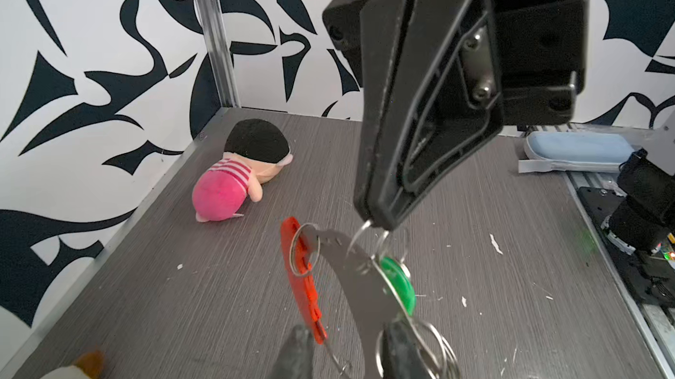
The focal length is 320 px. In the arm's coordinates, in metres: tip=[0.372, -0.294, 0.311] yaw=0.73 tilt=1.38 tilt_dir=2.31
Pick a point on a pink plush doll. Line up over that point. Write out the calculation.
Pink plush doll: pixel (232, 178)
Where the gripper would land: below the image
Gap right in the image ≈ -0.174 m
Gap up in the image ≈ 0.332 m
Image right, in the arm's axes = (cos(yaw), sin(yaw)) = (cos(0.73), sin(0.73)) = (0.745, 0.667)
Image up, in the arm's axes = (-sin(yaw), cos(yaw)) = (-0.667, 0.745)
Move = gap right × image right + gap up × image up = -0.174 × (0.745, 0.667) + 0.332 × (-0.667, 0.745) = (-0.351, 0.131) m
Target = tip + move = (0.372, -0.294) + (-0.351, 0.131) = (0.021, -0.163) m
Length of the move = √((-0.351)² + 0.131²) = 0.375 m
Lined up before moving (within 0.02 m)? 0.375 ≥ 0.02, so no
